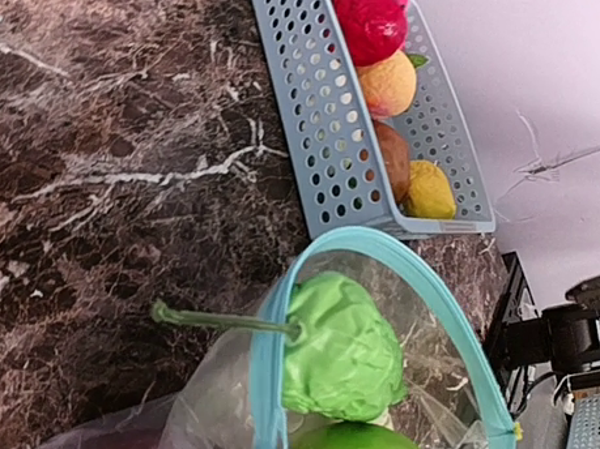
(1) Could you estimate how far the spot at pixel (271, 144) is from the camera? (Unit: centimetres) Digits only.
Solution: 34.7
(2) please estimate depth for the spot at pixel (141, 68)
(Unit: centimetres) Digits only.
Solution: 27.8
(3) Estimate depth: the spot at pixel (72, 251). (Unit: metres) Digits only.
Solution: 0.212
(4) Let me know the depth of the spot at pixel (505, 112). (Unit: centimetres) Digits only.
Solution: 64.8
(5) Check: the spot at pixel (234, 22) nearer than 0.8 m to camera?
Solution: Yes.
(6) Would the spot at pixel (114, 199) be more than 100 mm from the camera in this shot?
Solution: Yes.
